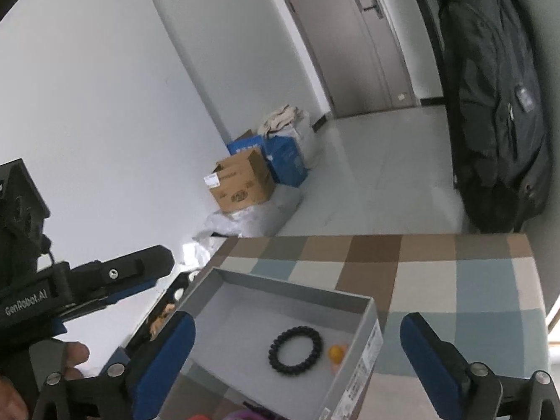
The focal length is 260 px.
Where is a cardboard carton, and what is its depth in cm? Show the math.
Position in the image: (242, 186)
Opposite edges: (212, 195), (269, 168)
Apparent span = √((269 - 212)² + (195 - 168)²) = 63 px
Actual span ≈ 30.3 cm
Depth = focal length × actual span / apparent span = 260 × 30.3 / 63 = 125.0 cm
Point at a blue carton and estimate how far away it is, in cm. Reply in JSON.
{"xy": [287, 159], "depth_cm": 137.7}
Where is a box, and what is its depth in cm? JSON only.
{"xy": [369, 322], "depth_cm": 16.8}
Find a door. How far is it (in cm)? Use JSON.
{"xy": [346, 33], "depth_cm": 172.9}
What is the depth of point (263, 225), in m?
1.130
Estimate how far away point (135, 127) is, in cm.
89.2
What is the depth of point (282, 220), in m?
1.216
